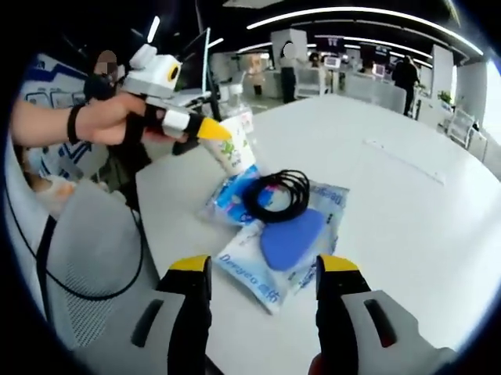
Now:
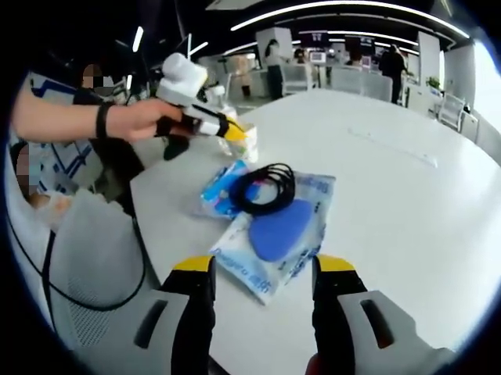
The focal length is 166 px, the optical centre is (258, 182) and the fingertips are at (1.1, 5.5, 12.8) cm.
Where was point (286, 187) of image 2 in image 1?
[300, 195]
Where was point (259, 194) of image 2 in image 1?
[272, 200]
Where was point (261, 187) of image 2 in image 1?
[273, 193]
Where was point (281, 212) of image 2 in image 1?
[293, 220]
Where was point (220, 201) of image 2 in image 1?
[233, 206]
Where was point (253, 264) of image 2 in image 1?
[262, 273]
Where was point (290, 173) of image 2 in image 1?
[305, 180]
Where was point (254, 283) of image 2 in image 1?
[263, 293]
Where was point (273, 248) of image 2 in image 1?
[283, 257]
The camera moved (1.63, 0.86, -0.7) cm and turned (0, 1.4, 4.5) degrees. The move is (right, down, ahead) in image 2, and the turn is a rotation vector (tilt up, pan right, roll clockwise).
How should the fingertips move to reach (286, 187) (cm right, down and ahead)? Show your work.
Match in image 1: (300, 195)
Lens distortion: small
Without the rotation = (300, 195) rotated by (0, -1.4, -4.5) degrees = (297, 192)
Shift in x = 297 - 286 = 11 px
Pixels from centre = 297 - 258 = 39 px
Depth = (focal length * move right - pixels from centre * move ahead) / shift = (166 * 1.63 - 39 * (-0.7)) / 11 = (270.58 - (-27.3)) / 11 = 297.88 / 11 = 27.1 cm
Right of the camera = (x - centre x) * depth / focal length = (286 - 258) * 27.1 / 166 = 4.6 cm
Down from the camera = (y - centre y) * depth / focal length = (187 - 182) * 27.1 / 166 = 0.8 cm
From the fingertips = (right, down, depth) - fingertips = (4.6, 0.8, 27.1) - (1.1, 5.5, 12.8) = (3.5, -4.7, 14.3) cm
Between the fingers? no
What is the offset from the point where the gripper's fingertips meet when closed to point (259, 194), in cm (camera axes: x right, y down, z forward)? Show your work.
Match in image 1: (272, 200)
Lens distortion: small
Without the rotation = (272, 200) rotated by (0, -1.4, -4.5) degrees = (269, 199)
Shift in x = 269 - 259 = 10 px
Pixels from centre = 269 - 258 = 11 px
Depth = (focal length * move right - pixels from centre * move ahead) / shift = (166 * 1.63 - 11 * (-0.7)) / 10 = (270.58 - (-7.7)) / 10 = 278.28 / 10 = 27.8 cm
Right of the camera = (x - centre x) * depth / focal length = (259 - 258) * 27.8 / 166 = 0.2 cm
Down from the camera = (y - centre y) * depth / focal length = (194 - 182) * 27.8 / 166 = 2.0 cm
From the fingertips = (right, down, depth) - fingertips = (0.2, 2.0, 27.8) - (1.1, 5.5, 12.8) = (-0.9, -3.5, 15.0) cm
Between the fingers? no
